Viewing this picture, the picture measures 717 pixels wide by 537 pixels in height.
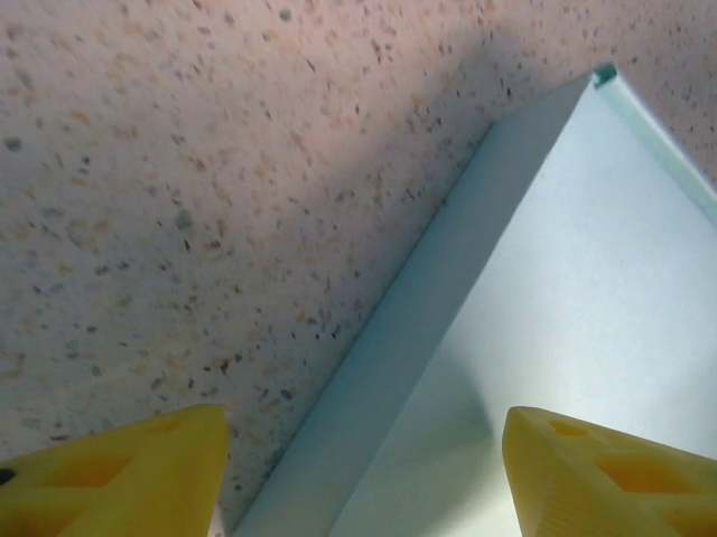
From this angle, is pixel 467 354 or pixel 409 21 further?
pixel 409 21

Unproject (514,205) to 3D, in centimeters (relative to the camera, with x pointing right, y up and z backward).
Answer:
(3.6, 1.5, -10.1)

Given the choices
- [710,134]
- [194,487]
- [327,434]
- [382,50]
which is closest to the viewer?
[194,487]

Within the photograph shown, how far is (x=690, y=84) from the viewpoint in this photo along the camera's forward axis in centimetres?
18.1

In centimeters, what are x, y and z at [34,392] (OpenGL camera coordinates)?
(-7.5, -2.9, -9.9)

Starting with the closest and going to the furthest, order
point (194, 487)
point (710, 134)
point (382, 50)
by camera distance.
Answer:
point (194, 487), point (382, 50), point (710, 134)

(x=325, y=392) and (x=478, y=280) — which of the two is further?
(x=325, y=392)

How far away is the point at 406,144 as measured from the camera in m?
0.133

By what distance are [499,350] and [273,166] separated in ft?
0.245

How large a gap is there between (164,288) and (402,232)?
6.9cm

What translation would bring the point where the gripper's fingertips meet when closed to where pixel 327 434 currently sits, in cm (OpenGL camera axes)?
(-0.9, -0.7, -1.4)

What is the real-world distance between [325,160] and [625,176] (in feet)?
0.258

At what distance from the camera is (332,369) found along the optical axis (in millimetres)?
126

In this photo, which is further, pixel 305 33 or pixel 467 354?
pixel 305 33

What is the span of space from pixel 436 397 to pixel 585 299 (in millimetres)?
46

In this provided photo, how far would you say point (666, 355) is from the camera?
116 mm

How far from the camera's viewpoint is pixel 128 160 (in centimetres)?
10.6

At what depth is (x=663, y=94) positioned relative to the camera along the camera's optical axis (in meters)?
0.175

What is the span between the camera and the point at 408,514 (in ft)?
0.292

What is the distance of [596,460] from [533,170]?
0.064m

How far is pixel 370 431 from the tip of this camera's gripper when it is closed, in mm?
1

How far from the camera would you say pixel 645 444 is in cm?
7.2

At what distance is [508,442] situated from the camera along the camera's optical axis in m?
0.091

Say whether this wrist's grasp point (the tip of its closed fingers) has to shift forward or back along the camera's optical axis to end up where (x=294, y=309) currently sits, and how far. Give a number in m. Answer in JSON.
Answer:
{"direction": "forward", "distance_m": 0.028}

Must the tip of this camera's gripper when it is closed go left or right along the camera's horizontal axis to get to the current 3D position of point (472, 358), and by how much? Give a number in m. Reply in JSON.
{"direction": "right", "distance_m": 0.023}

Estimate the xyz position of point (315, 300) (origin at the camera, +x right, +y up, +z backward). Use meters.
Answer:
(-0.012, -0.009, -0.123)

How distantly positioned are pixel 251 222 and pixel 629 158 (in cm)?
9.9
